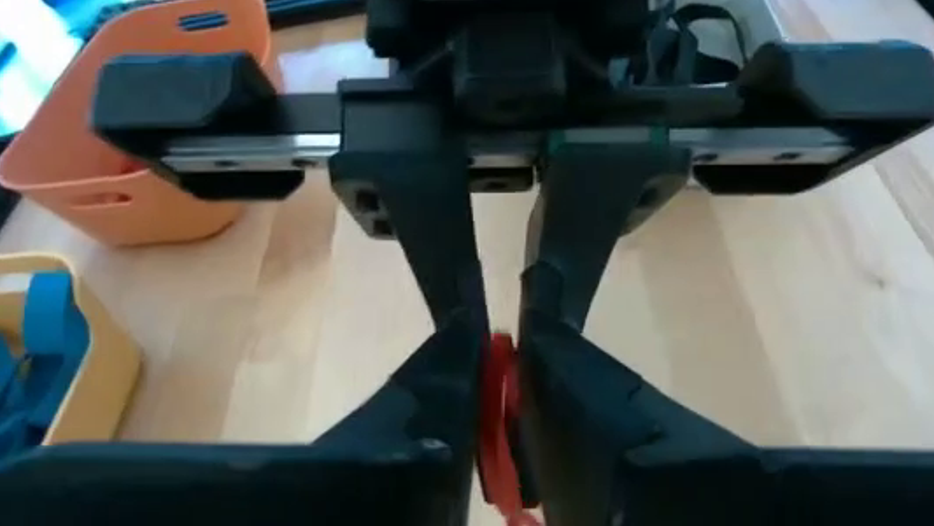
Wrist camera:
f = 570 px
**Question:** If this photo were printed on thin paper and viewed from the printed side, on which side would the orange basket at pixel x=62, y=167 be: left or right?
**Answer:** left

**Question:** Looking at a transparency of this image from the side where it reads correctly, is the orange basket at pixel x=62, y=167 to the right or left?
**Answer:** left

